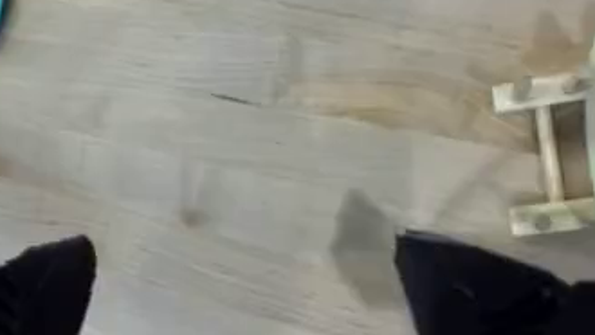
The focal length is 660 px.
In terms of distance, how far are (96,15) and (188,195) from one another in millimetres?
148

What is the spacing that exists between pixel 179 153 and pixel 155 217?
4.7 centimetres

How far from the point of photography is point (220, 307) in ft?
1.426

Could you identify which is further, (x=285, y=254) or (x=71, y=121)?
(x=71, y=121)

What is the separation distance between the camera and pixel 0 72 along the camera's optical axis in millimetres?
492

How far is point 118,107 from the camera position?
0.461 metres

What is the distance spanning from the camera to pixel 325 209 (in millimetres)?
415

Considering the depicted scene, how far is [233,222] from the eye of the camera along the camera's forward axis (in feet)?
1.421

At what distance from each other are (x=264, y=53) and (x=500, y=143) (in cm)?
15.5

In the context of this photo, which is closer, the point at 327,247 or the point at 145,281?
the point at 327,247

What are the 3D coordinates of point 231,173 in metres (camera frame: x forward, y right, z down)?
(0.435, -0.044, 0.004)

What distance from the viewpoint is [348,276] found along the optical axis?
1.345 feet

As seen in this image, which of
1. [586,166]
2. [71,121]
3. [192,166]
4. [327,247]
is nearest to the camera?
[586,166]

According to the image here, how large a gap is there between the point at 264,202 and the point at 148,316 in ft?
0.387

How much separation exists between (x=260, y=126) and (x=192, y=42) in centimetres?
7.6

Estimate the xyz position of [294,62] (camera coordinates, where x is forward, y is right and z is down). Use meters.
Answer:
(0.423, -0.002, -0.067)

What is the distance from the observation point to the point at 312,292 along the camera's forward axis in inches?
16.39

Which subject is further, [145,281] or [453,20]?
[145,281]

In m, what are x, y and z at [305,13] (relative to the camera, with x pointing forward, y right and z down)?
(0.422, 0.004, -0.096)

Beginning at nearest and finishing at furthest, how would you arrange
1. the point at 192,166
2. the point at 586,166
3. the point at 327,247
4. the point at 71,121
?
the point at 586,166
the point at 327,247
the point at 192,166
the point at 71,121

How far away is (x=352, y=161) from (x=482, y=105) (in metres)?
0.081

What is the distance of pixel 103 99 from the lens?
1.524ft

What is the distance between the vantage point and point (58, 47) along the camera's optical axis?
47.7 centimetres
